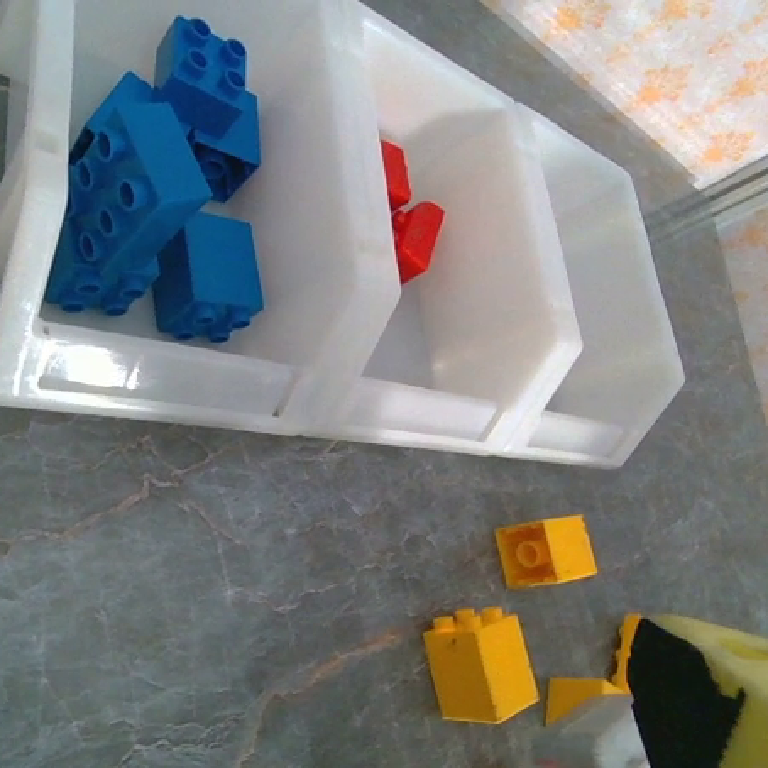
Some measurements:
If the cube-shaped lego at column 548, row 550 shifted slightly right in the frame, would the horizontal distance between the cube-shaped lego at column 548, row 550 and the blue brick at column 207, row 291 shrink? No
To move the cube-shaped lego at column 548, row 550 to the centre of the picture, should it be slid right or left? Left
After rotating the image 180 degrees, would the blue brick at column 207, row 291 be shown higher than the yellow lego at column 477, row 655? No
If a box is put right beside the blue brick at column 207, row 291 on its right-hand side in the picture, is it horizontally closer to the yellow lego at column 477, row 655 than the blue brick at column 207, row 291 is? Yes
